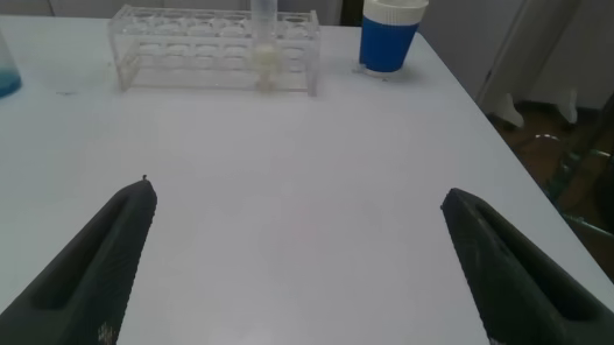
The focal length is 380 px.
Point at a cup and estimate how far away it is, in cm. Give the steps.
Location: (393, 16)
Edge pixels: (361, 34), (411, 38)
Size in pixels = sqrt((411 - 361)^2 + (38 - 34)^2) = 50 px
Actual size ≈ 6.1 cm
Distance from the camera = focal length * actual size / size in pixels = 380 * 6.1 / 50 = 46.4 cm
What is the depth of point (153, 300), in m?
0.255
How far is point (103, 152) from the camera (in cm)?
37.1
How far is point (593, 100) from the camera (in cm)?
174.6
